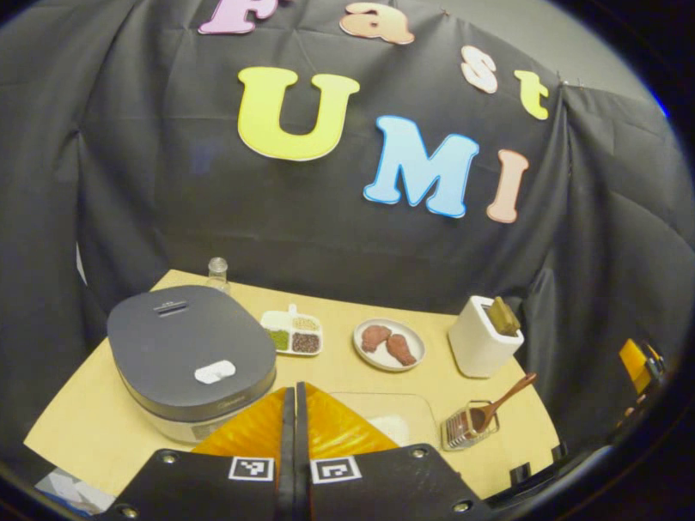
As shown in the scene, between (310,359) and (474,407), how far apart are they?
1.326 feet

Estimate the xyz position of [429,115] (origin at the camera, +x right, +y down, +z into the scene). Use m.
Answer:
(0.279, -0.498, 0.716)

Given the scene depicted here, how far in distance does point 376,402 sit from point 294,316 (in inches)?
14.17

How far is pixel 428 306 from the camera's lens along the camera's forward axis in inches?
41.74

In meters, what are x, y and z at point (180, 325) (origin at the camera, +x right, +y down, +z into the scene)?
(-0.242, 0.113, 0.341)

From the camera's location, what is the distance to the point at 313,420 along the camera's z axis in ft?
0.338

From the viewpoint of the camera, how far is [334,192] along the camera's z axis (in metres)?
0.794

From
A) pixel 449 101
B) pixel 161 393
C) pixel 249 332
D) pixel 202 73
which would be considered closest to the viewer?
pixel 161 393

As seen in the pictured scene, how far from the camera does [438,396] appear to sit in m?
0.579

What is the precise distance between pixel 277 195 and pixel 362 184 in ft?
0.842

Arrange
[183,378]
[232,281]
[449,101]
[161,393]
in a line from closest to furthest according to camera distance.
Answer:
[161,393] → [183,378] → [449,101] → [232,281]

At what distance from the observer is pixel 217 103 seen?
60.4 cm

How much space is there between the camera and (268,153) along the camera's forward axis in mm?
705

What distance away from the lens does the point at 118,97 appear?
484 mm

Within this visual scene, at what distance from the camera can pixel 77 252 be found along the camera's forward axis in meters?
0.595

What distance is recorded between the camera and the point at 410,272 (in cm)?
96.8

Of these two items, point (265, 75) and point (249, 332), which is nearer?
point (249, 332)

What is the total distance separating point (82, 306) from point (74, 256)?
0.224 m

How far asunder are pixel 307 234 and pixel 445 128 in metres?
0.597

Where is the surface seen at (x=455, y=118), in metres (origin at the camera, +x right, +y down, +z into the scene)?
(0.375, -0.506, 0.727)

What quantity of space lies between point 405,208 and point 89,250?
3.634 ft

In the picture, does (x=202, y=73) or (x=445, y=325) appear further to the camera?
(x=445, y=325)
